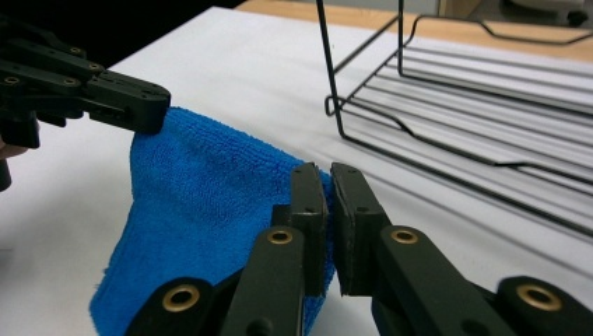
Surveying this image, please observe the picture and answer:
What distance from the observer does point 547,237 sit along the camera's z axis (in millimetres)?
179

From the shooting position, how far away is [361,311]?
175mm

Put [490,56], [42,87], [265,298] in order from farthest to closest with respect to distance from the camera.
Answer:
[490,56] → [42,87] → [265,298]

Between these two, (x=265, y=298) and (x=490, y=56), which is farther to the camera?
(x=490, y=56)

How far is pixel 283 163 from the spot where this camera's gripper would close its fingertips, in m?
0.019

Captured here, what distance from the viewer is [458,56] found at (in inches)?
12.45

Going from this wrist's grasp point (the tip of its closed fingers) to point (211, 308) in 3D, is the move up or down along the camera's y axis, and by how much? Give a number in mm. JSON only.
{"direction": "down", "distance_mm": 18}

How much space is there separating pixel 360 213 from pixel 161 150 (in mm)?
139

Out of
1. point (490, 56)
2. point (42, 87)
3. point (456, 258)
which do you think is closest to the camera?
point (42, 87)

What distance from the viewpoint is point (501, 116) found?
9.81 inches

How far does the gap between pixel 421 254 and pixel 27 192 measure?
1.336 ft

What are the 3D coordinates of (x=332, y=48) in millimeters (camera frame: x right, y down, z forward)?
(46, -152, 387)

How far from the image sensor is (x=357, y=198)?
8.4 cm

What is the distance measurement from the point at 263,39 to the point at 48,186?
1.075 ft

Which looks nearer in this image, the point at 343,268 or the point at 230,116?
the point at 343,268

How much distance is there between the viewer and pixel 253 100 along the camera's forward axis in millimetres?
347

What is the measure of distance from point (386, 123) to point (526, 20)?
163.0cm

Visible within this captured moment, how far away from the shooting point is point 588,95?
243mm

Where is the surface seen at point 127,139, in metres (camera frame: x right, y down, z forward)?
(-0.193, -0.033, 0.348)

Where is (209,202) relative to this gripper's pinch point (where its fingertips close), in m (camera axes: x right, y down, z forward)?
(-0.054, 0.011, 0.046)

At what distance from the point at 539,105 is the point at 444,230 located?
0.147 meters

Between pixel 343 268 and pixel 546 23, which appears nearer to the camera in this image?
pixel 343 268

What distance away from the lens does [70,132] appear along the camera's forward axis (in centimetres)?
39.0

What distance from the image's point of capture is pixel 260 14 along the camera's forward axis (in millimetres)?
527

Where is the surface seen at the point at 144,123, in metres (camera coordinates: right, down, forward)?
(-0.086, -0.025, 0.173)

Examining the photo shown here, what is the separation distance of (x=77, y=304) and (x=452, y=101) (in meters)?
0.344

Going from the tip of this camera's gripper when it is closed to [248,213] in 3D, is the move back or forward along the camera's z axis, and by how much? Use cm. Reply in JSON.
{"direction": "forward", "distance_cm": 2.2}
